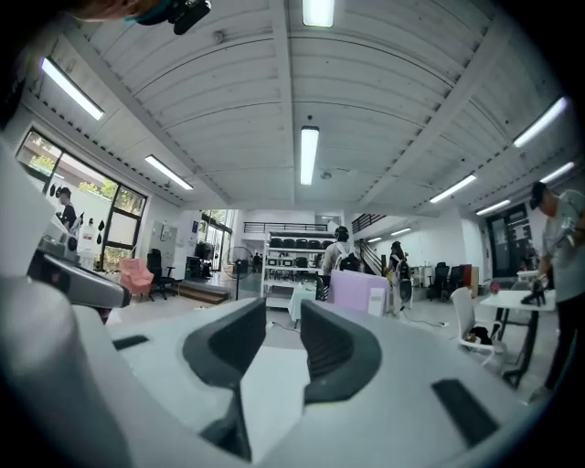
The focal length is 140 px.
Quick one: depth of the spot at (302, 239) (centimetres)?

319.7 cm.

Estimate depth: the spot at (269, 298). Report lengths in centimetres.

326.7 cm.

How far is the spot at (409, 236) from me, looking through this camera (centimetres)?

376.6 cm.

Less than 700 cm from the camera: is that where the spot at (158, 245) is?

Yes.

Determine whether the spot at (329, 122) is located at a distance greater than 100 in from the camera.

No.

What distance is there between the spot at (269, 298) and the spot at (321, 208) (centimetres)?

272.4 cm.

